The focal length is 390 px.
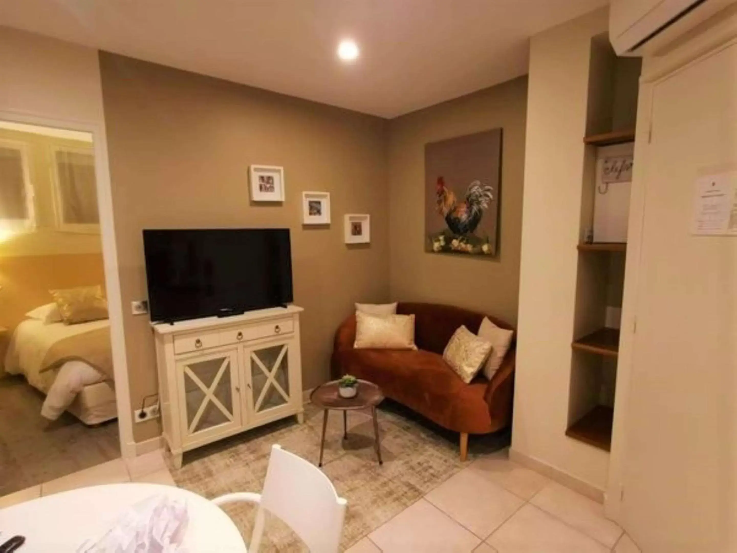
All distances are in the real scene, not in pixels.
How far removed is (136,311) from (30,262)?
251 centimetres

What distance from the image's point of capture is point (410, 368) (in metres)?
2.88

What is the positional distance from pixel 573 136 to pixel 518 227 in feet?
2.93

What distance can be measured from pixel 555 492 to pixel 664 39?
7.53 feet

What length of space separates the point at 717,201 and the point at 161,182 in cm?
293

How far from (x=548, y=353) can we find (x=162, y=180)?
2.70m

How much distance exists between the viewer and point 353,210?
363 cm

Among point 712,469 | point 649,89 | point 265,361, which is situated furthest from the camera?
point 265,361

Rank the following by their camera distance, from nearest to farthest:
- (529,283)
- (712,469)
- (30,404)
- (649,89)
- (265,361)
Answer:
(712,469) < (649,89) < (529,283) < (265,361) < (30,404)

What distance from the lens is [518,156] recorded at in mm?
2859

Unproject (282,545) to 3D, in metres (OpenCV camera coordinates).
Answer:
(-0.41, 1.30, 1.88)

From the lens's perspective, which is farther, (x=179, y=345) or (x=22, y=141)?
(x=22, y=141)

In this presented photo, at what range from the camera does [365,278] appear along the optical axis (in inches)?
150

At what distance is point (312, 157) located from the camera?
3.30m

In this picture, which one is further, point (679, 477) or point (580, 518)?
point (580, 518)

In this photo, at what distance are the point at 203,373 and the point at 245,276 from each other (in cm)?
72

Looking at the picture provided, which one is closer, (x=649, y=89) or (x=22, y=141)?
(x=649, y=89)

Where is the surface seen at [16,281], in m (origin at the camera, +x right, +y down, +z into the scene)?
(-3.61, 0.05, 3.97)

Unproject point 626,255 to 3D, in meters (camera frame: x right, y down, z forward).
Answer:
(1.24, -0.10, 1.86)

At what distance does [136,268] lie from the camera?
2533mm

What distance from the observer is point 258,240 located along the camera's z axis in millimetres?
2859

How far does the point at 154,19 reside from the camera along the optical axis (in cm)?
197

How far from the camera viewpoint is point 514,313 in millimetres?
2990
